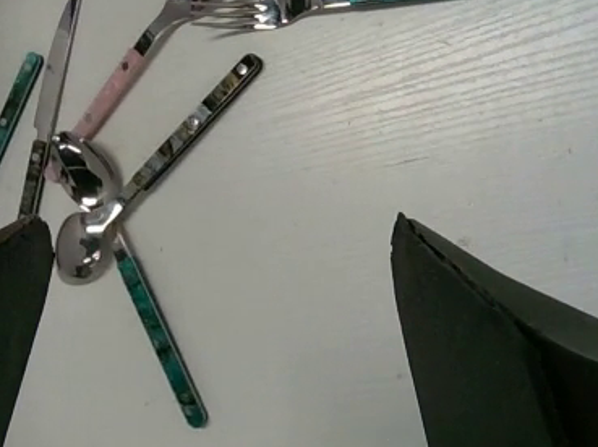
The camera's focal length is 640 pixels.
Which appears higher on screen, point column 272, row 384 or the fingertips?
The fingertips.
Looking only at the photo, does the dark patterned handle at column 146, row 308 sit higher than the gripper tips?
No.
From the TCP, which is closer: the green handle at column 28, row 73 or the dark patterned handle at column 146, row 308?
The dark patterned handle.
